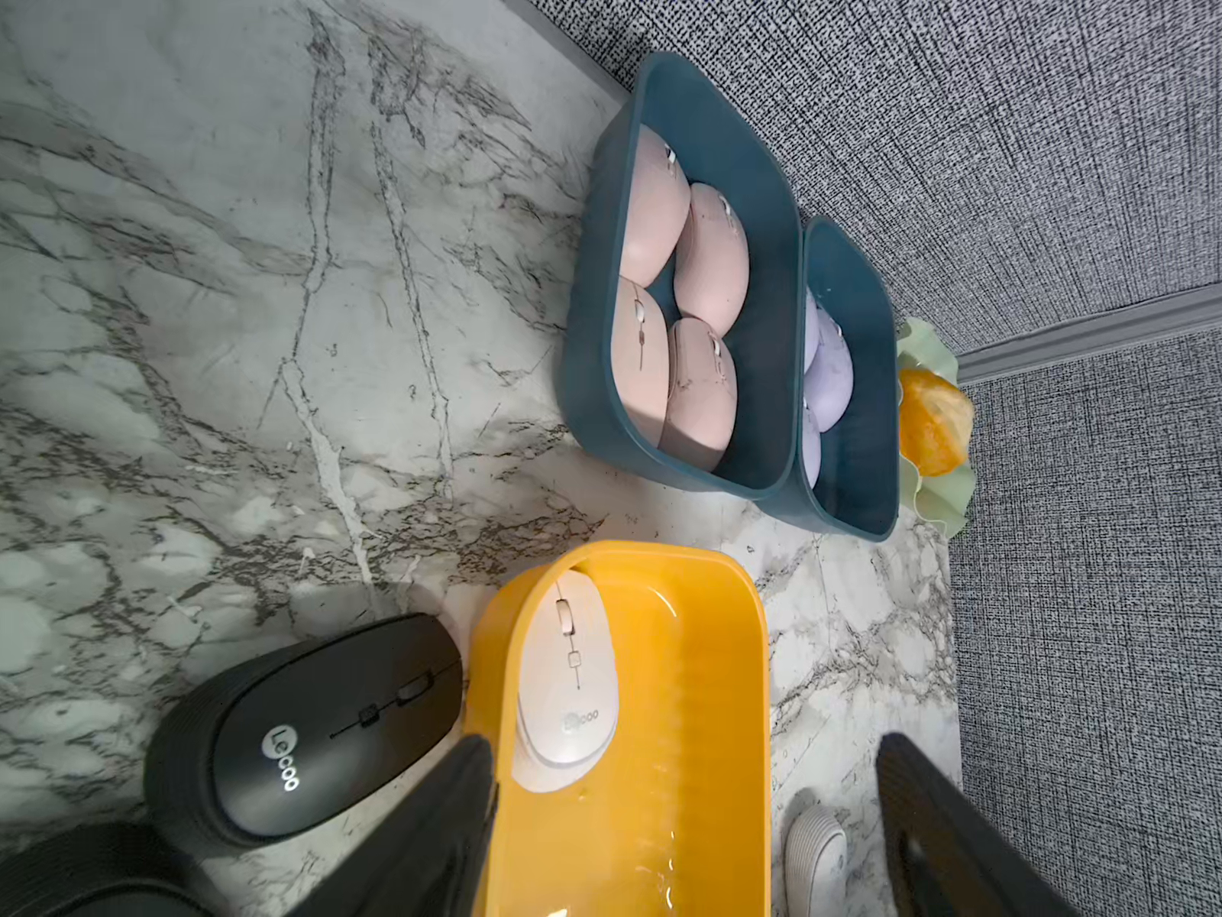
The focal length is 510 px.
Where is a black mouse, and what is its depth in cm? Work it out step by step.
Position in the image: (310, 724)
Opposite edges: (272, 652), (336, 814)
Size in the image = sqrt((336 - 272)^2 + (814 - 652)^2) = 174 px
Actual size: about 5.7 cm
Depth = focal length * actual size / size in the image = 510 * 5.7 / 174 = 16.7 cm
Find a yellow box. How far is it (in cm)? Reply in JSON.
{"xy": [651, 838], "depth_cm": 30.0}
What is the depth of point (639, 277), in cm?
32.2
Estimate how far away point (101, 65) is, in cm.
17.8
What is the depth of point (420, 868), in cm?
7.1
